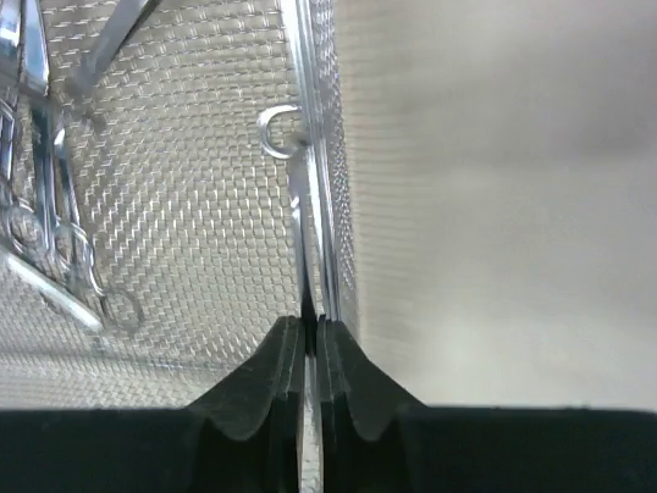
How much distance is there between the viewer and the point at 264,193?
8.61 inches

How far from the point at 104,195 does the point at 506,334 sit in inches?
8.04

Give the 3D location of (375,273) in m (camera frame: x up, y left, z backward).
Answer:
(-0.013, -0.021, -0.221)

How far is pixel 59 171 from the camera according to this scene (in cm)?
23.8

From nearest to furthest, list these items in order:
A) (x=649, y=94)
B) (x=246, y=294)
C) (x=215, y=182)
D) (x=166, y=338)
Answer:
(x=649, y=94) < (x=215, y=182) < (x=246, y=294) < (x=166, y=338)

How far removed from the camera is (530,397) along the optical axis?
224 millimetres

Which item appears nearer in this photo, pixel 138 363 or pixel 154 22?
pixel 154 22

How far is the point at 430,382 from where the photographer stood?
241 millimetres

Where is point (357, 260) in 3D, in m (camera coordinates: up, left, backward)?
(-0.007, -0.013, -0.220)

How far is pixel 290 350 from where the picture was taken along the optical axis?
0.109 m

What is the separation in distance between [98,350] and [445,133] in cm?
23.8

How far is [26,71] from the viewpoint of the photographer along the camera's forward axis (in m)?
0.216

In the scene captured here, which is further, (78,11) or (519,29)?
(78,11)

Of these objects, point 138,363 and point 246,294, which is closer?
point 246,294

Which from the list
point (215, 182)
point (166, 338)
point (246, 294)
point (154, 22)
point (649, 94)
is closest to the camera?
point (649, 94)

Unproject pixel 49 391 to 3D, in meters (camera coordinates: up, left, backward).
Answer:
(-0.096, 0.185, -0.307)

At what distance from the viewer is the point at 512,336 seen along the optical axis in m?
0.212

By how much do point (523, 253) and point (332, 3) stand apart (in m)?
0.118

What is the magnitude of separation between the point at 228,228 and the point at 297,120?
6.5 centimetres

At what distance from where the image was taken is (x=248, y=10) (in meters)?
0.180

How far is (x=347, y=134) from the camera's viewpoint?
19.2cm

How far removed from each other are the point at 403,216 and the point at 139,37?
13.2 cm

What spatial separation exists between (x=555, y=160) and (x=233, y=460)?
0.164 metres
